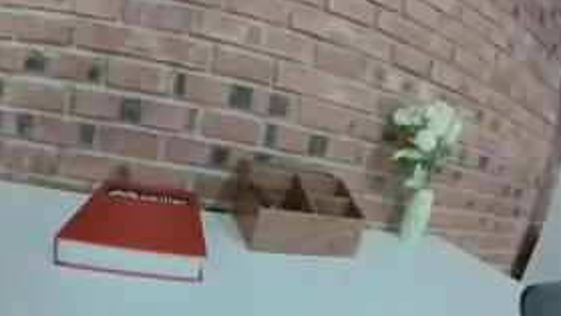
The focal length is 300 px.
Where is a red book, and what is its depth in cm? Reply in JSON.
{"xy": [129, 230], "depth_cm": 34.6}
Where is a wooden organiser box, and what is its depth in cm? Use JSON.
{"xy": [268, 206], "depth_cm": 43.6}
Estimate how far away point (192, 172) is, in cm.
55.7
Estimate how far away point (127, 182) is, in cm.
52.4
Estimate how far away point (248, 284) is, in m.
0.352
